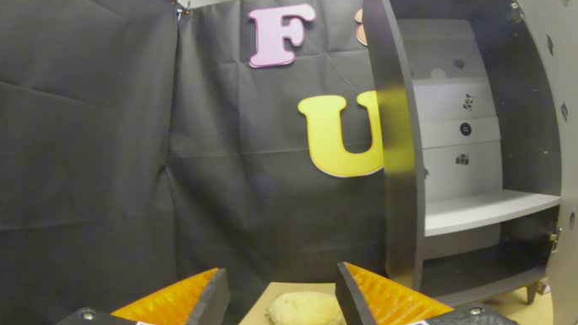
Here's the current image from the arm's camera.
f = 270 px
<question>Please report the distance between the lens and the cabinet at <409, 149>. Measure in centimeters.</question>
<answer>46.7 cm</answer>
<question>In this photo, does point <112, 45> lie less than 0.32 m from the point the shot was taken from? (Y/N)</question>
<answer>N</answer>
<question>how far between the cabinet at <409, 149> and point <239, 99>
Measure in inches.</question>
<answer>27.7 in</answer>
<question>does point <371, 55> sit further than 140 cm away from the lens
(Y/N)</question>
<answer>N</answer>
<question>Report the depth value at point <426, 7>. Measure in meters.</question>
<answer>0.605 m</answer>
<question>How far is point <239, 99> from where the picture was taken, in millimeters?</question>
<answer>979 mm</answer>
